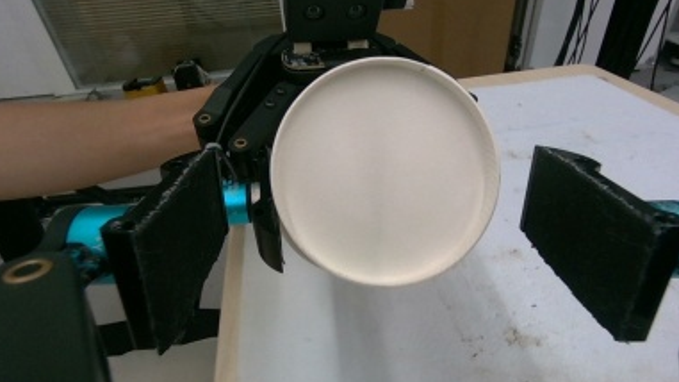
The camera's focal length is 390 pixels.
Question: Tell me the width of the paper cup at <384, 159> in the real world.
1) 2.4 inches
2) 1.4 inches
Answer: 1) 2.4 inches

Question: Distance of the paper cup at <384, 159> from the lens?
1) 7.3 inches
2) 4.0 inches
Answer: 2) 4.0 inches

